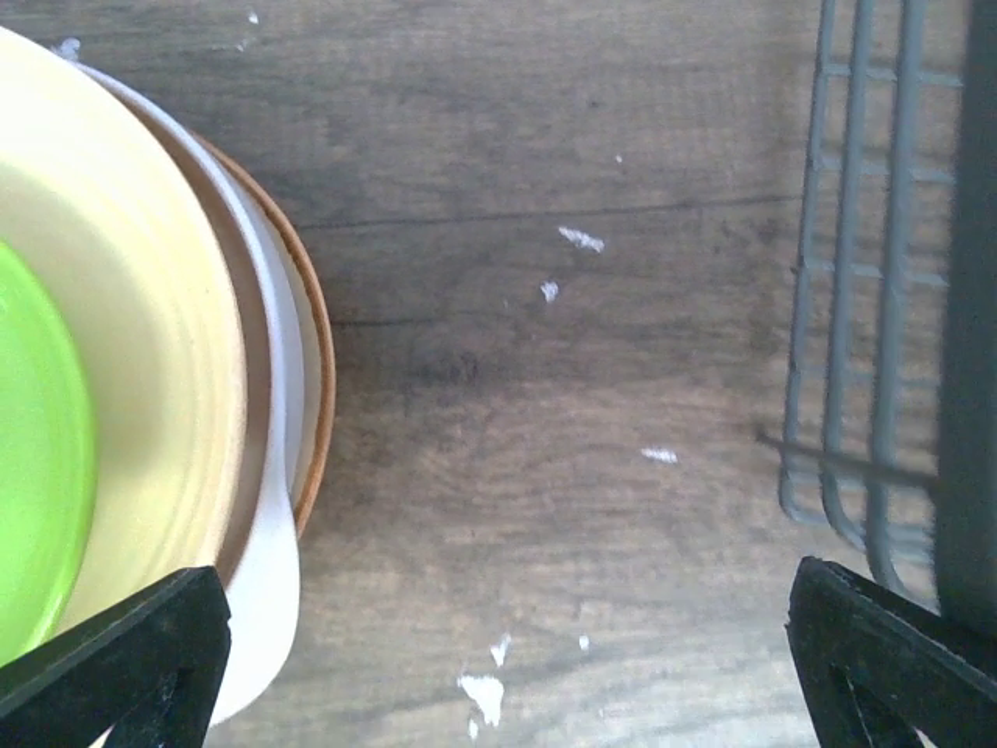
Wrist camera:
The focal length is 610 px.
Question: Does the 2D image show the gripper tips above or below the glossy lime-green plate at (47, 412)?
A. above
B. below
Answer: B

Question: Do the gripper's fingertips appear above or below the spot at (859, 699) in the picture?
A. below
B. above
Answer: B

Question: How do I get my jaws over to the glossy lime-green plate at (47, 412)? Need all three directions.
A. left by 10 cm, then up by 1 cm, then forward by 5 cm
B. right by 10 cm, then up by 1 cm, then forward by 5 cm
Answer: A

